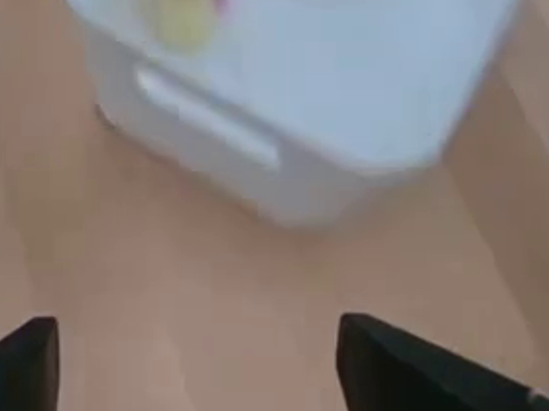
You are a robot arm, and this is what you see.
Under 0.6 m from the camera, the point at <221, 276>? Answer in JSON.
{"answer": true}
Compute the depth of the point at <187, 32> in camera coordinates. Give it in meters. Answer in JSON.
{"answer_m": 0.286}
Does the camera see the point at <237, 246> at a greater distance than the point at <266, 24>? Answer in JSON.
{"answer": false}
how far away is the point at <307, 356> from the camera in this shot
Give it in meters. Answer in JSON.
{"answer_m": 0.259}
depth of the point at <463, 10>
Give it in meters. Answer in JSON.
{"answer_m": 0.338}
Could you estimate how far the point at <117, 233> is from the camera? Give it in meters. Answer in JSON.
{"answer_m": 0.258}
